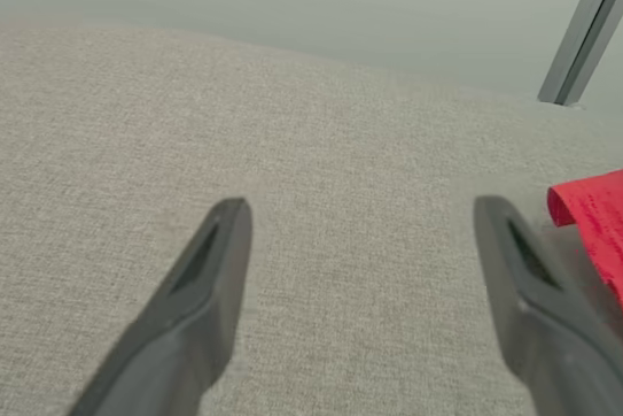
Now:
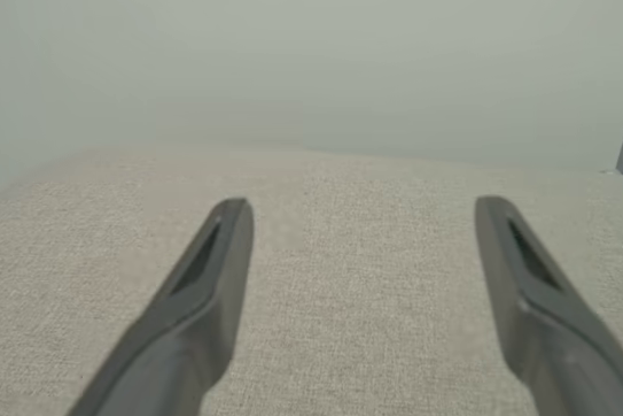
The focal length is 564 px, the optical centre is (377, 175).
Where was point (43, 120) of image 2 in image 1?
out of view
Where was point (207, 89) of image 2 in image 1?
out of view
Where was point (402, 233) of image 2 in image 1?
[311, 129]
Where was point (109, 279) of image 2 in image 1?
out of view
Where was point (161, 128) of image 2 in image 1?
out of view
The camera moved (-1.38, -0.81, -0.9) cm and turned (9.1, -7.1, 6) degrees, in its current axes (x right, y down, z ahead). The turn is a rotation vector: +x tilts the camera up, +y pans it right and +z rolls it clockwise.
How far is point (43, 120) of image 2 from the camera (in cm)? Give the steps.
Same point in image 1: out of view, so can't triangulate
Estimated depth ≈ 81.2 cm
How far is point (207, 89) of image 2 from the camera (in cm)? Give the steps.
Same point in image 1: out of view, so can't triangulate
Estimated depth ≈ 77.6 cm
